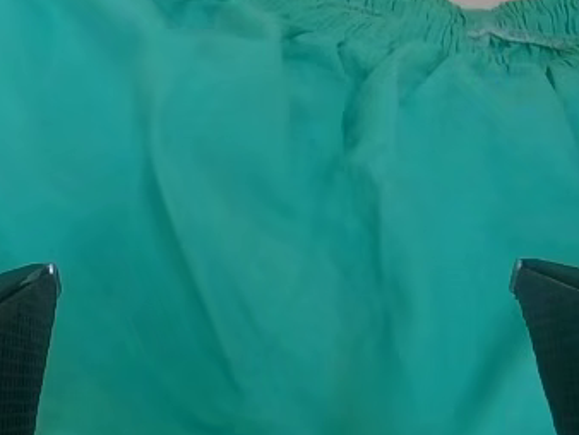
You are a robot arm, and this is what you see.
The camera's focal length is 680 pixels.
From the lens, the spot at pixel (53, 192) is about 211 mm away.
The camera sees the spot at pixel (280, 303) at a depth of 191 mm.
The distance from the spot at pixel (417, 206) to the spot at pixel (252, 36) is 82 mm.
